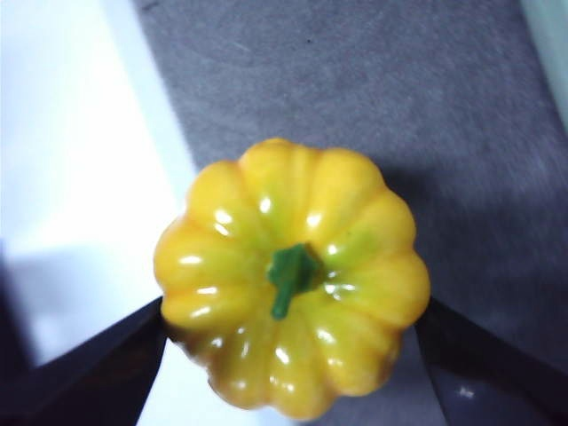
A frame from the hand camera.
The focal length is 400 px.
the glossy yellow pumpkin at 291,277 alignment move from the tool axis:
0 inches left / 1 inch up
